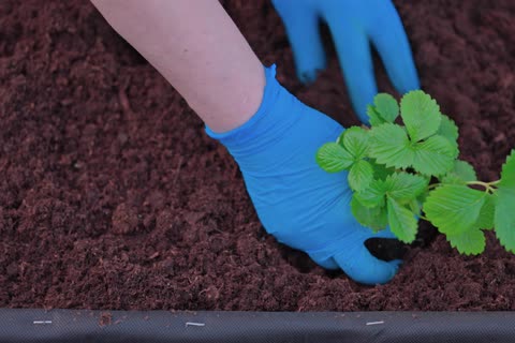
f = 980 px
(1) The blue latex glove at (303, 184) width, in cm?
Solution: Probably around 8.9 centimeters.
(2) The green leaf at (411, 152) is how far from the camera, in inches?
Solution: I'd say 26.3 inches.
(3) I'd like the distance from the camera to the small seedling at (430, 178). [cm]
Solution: Its depth is about 72.1 centimeters.
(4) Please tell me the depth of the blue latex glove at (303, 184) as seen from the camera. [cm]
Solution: I'd say 74.9 centimeters.
